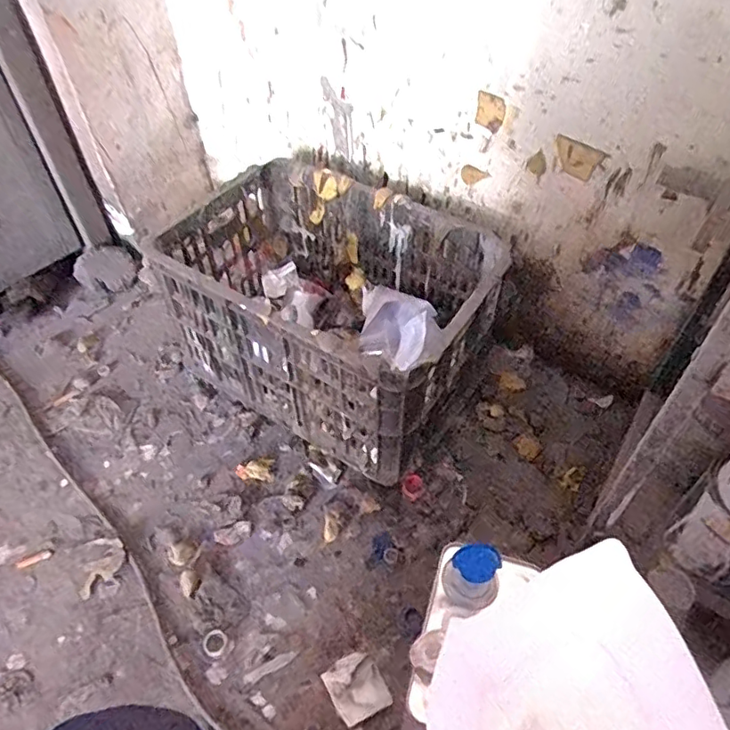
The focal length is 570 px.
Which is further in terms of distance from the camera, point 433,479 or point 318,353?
point 433,479

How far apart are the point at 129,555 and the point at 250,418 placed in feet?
0.920

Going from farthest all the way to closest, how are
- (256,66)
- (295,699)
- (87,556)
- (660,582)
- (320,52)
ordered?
1. (256,66)
2. (320,52)
3. (87,556)
4. (295,699)
5. (660,582)

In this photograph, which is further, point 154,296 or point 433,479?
point 154,296

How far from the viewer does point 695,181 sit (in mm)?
597

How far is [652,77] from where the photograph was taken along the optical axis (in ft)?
2.192

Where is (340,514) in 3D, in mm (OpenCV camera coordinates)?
(-37, 226, 864)

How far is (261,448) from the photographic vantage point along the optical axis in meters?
0.930

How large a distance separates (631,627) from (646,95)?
25.94 inches

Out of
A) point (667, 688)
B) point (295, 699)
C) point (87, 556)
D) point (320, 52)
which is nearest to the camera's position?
point (667, 688)

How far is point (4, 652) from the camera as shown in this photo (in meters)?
0.727

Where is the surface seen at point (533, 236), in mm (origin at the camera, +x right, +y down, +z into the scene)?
(267, -203, 901)

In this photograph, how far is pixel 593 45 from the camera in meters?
0.680

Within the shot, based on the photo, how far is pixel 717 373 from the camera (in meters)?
0.461

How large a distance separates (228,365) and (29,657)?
0.480 metres

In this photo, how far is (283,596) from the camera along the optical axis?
2.570 ft

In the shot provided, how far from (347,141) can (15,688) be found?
93.1 cm

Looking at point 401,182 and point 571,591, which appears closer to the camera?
point 571,591

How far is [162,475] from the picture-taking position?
2.930ft

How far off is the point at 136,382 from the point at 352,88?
0.624 meters

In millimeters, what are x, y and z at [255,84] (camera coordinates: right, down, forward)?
(-205, -523, 1061)

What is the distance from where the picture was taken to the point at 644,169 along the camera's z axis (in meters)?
0.739

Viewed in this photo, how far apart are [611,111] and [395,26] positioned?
13.14 inches
